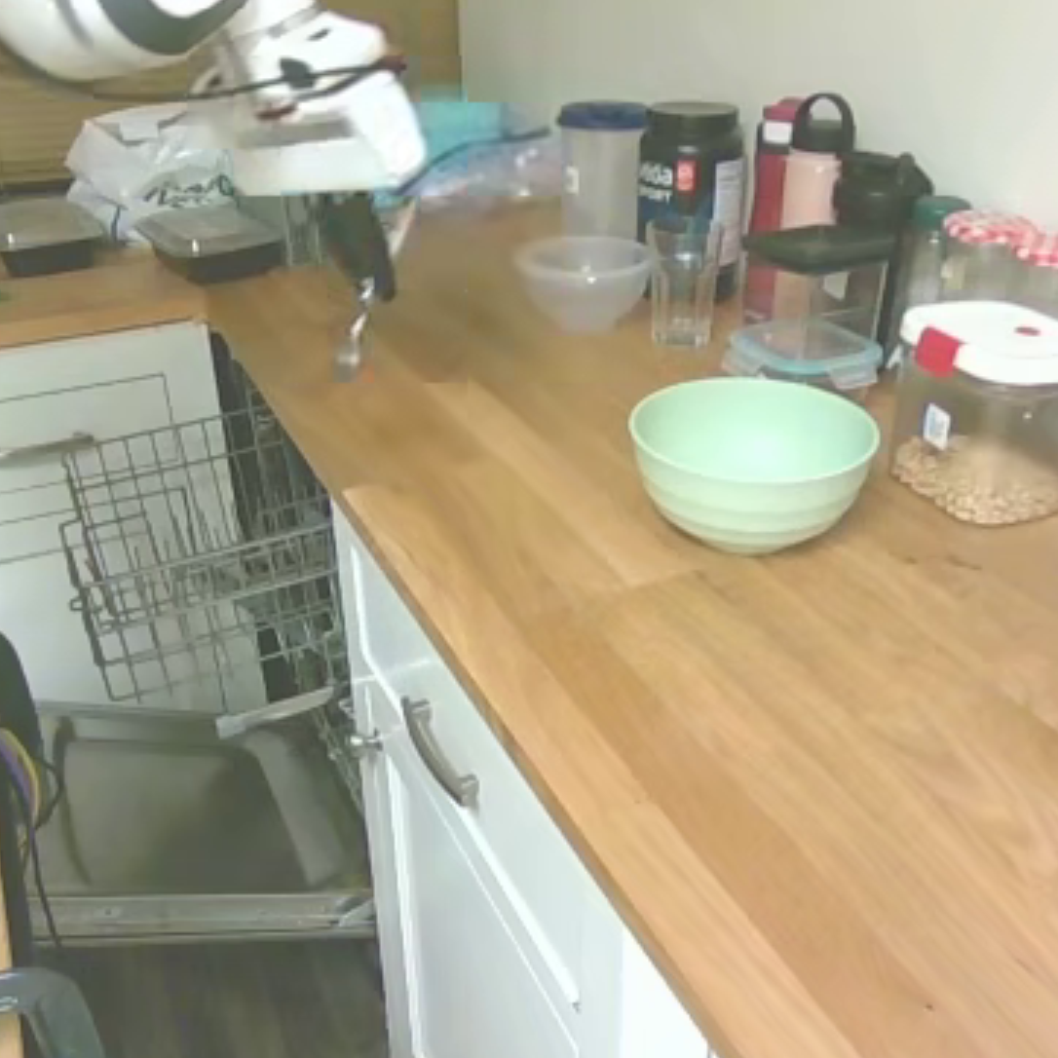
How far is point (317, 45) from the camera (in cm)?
79.0
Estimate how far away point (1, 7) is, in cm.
75.8
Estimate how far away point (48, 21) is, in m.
0.746
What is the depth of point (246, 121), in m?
0.885
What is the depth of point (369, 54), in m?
0.802
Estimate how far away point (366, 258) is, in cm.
91.5
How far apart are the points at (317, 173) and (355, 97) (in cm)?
9.7
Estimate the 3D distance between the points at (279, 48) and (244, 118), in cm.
10.3
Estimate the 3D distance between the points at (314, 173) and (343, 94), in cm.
9.6
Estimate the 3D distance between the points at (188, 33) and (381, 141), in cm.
14.2
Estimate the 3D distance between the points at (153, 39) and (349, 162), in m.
0.162
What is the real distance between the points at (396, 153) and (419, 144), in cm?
2.4
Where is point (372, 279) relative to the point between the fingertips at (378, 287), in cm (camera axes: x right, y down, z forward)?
-0.1, -0.3, -2.1
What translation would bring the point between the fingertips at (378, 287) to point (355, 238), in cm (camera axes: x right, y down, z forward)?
-1.2, -3.1, -4.1
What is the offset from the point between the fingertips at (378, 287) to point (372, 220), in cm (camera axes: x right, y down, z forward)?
0.2, -4.6, -3.9
